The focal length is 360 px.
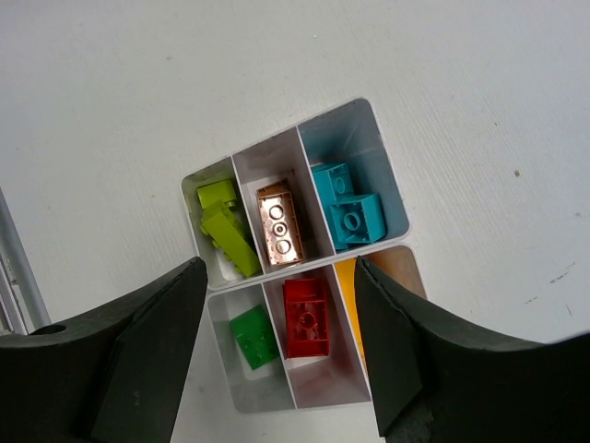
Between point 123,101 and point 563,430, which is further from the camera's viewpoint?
point 123,101

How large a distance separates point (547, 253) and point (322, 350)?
253mm

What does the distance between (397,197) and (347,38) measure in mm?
234

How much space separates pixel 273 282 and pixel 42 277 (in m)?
0.23

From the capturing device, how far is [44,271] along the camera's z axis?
345 mm

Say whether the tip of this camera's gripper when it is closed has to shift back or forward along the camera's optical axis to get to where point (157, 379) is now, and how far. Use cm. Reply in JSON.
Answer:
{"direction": "back", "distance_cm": 5.0}

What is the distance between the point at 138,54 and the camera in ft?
1.21

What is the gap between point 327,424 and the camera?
0.34 m

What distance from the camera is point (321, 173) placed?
0.902 feet

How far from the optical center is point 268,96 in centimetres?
36.8

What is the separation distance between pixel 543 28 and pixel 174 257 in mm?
454

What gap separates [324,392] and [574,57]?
42.4cm

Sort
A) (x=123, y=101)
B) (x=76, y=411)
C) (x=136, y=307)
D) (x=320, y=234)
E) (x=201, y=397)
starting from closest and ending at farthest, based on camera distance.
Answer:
(x=76, y=411) < (x=136, y=307) < (x=320, y=234) < (x=201, y=397) < (x=123, y=101)

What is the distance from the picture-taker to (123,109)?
14.30 inches

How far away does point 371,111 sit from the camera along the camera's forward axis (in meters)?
0.23

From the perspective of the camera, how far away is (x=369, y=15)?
38.0cm

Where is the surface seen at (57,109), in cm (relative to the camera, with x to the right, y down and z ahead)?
(-24.1, -11.9, 36.1)

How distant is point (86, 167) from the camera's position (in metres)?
0.36

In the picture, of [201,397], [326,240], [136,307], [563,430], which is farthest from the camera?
[201,397]

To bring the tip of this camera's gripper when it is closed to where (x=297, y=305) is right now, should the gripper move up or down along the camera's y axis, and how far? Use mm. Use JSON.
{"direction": "down", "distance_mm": 44}

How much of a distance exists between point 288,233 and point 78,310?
0.704 ft

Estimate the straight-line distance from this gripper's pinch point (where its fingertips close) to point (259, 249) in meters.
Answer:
0.12

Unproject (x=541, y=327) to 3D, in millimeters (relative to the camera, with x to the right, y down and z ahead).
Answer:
(243, 99, 352)

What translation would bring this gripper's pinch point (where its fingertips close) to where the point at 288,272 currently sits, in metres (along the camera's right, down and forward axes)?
(0.001, 0.015, 0.102)

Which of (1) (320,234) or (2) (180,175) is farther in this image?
(2) (180,175)

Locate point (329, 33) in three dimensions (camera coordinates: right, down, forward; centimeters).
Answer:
(3.6, -20.3, 37.7)

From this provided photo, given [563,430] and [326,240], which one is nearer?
[563,430]
